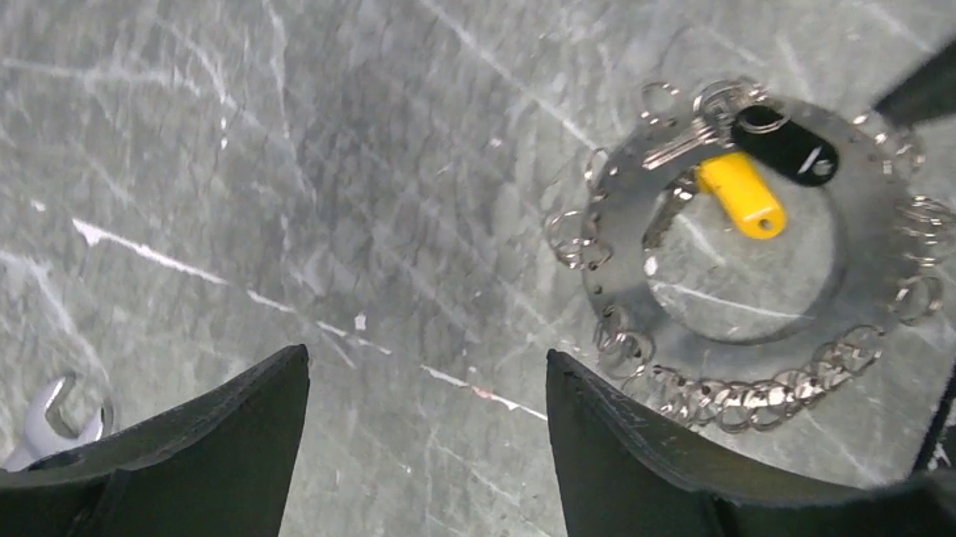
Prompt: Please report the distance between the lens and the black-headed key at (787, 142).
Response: Close to 247 mm.

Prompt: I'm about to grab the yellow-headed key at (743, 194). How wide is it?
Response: It's about 22 mm across.

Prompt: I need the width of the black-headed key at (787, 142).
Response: 22 mm or so.

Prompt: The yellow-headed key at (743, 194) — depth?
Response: Roughly 249 mm from the viewpoint.

